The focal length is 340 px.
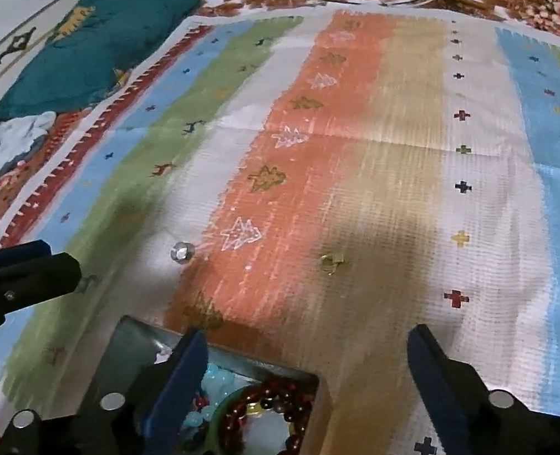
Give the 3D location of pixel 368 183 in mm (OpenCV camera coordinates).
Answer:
(84, -43, 316)

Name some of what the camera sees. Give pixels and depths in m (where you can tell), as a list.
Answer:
- striped cloth (480, 163): 0.298 m
- red bracelet (270, 397)
- teal cloth (103, 36): 0.635 m

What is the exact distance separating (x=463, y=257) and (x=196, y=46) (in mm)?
666

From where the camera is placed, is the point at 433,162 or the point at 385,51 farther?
the point at 385,51

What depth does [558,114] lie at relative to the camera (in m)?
0.32

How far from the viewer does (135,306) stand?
290mm

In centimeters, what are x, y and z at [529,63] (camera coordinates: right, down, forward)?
(39.7, -28.0, 39.9)

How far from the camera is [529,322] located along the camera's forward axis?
0.645ft

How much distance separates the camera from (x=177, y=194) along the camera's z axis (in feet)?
1.20

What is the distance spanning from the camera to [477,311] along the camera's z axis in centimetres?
21.7

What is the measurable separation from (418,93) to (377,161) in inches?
5.74

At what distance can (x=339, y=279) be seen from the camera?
0.866 ft

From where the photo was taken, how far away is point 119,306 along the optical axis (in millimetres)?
292

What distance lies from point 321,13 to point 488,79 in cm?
38.2

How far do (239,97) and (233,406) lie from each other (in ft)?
1.31

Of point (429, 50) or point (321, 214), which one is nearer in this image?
point (321, 214)

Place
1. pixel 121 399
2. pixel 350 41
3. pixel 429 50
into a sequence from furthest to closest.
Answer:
pixel 350 41 > pixel 429 50 > pixel 121 399

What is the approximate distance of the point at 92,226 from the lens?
37.2 centimetres
